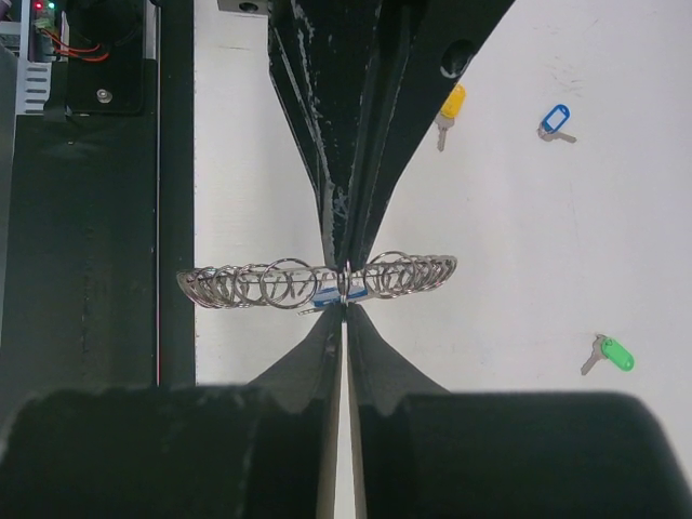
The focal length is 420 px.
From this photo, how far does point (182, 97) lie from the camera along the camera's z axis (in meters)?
0.45

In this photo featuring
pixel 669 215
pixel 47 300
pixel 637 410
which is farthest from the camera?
pixel 669 215

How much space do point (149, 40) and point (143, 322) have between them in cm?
29.4

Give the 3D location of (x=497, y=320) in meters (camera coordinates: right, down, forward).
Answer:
(0.169, 0.062, 0.473)

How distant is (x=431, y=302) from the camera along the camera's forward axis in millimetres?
460

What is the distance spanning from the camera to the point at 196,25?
18.08 inches

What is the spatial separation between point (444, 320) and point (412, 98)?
0.38m

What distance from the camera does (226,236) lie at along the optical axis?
431 millimetres

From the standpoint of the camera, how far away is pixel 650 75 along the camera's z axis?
1.873 ft

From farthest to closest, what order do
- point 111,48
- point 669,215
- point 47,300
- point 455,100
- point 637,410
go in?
point 669,215 > point 455,100 > point 111,48 > point 47,300 > point 637,410

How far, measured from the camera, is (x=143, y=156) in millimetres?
424

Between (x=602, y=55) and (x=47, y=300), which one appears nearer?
(x=47, y=300)

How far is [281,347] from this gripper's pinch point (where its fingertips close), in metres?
0.29

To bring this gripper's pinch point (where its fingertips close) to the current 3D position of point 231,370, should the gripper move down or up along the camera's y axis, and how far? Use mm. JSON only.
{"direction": "down", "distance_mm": 85}

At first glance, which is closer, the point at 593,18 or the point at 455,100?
the point at 455,100

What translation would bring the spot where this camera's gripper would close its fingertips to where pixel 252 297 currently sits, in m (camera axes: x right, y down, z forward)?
(-0.042, -0.003, 0.043)

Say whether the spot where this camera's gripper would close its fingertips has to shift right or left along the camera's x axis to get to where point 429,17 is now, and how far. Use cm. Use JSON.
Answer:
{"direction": "right", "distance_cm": 1.9}

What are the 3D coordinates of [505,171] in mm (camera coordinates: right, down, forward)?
(190, -113, 505)

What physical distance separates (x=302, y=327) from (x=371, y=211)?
313 millimetres

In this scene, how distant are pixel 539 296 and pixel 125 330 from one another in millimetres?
442

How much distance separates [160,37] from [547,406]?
0.54 metres

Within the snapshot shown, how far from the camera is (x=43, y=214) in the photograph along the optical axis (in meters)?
0.40

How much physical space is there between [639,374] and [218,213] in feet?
1.70

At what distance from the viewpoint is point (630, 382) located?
493 millimetres

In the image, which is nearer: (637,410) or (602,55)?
(637,410)

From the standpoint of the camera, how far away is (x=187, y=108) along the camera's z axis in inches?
17.47

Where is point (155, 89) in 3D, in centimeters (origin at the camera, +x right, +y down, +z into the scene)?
(-20.0, -18.3, 43.6)
